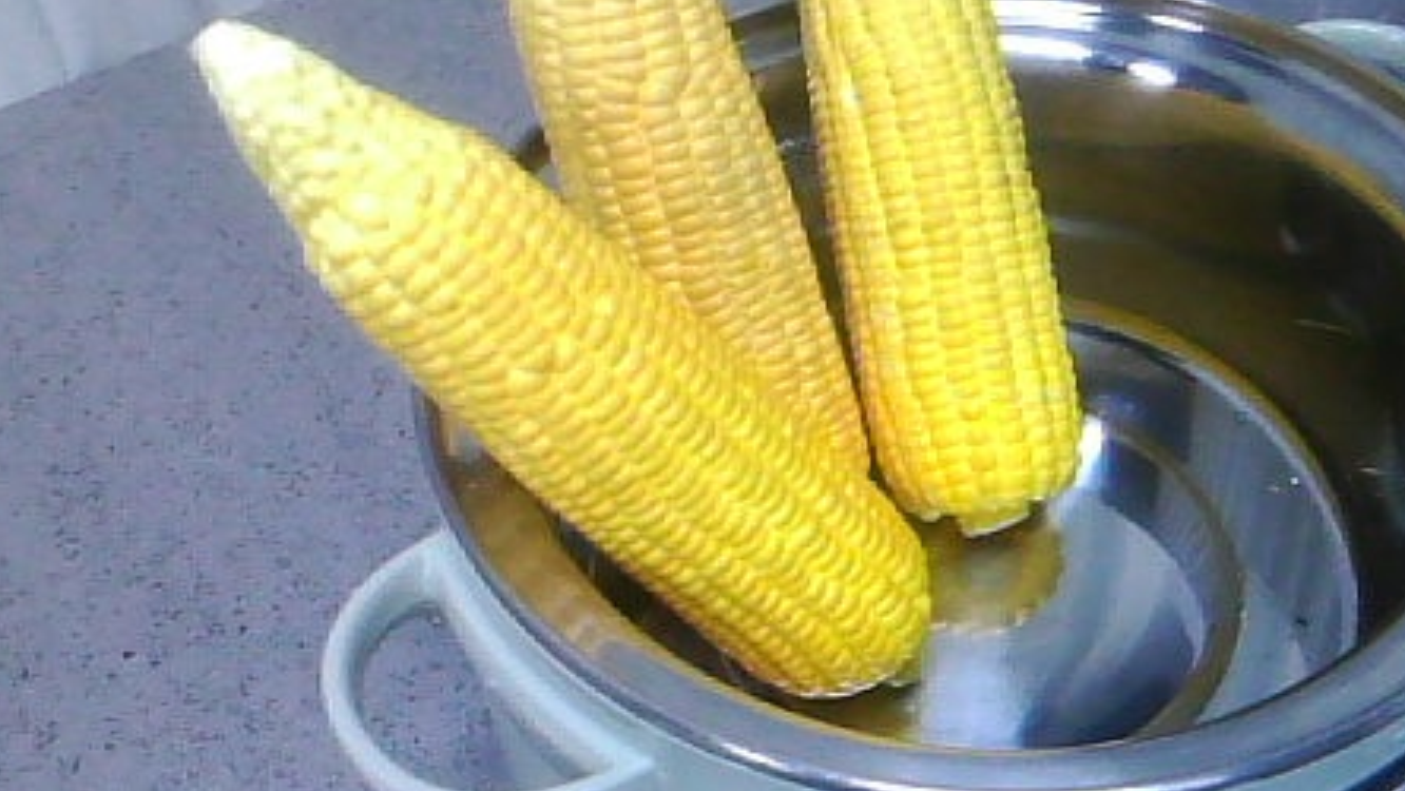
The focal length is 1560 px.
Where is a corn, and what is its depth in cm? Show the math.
Pixel: (612, 400)
Edges: (197, 49), (913, 658)
Apparent size = √((913 − 197)² + (658 − 49)²) = 940 px
Physical size ≈ 18.0 cm
Distance = focal length × physical size ÷ apparent size = 1560 × 18.0 ÷ 940 = 29.9 cm
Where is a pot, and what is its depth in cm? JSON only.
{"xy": [1232, 681], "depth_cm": 39.6}
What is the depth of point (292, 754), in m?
0.426
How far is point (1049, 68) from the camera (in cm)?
39.0
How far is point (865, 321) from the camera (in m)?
0.369
